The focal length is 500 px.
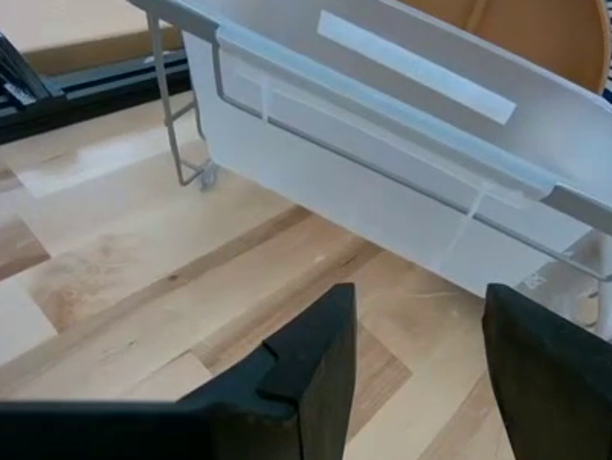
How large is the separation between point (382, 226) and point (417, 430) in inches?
4.18

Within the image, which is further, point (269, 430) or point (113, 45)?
point (113, 45)

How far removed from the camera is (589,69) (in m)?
0.269

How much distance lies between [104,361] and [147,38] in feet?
0.987

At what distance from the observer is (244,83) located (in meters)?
0.210

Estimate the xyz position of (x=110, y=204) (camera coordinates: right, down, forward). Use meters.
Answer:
(-0.117, -0.016, 0.313)

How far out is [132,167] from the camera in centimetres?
33.6

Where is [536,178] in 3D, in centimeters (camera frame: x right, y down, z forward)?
(8.0, -1.8, 16.4)

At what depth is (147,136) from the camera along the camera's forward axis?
35.6 cm

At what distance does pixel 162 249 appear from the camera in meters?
0.297

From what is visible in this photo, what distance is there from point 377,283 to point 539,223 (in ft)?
0.438

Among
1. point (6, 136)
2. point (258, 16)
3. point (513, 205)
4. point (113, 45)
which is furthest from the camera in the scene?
point (113, 45)

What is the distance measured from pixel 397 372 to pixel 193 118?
23.3 centimetres

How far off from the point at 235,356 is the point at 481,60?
0.613 ft

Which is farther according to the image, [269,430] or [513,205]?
[513,205]

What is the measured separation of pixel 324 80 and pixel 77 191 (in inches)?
7.84

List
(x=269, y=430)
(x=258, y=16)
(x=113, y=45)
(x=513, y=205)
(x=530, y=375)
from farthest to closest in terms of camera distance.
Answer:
(x=113, y=45), (x=258, y=16), (x=513, y=205), (x=530, y=375), (x=269, y=430)

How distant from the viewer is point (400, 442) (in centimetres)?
24.5

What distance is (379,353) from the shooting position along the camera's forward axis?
0.275 m

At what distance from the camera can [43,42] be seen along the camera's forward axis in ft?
1.323

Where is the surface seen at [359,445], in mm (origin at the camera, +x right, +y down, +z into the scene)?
(26, 105, 241)

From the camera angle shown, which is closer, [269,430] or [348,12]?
[269,430]

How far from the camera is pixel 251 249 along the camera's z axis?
0.307 metres
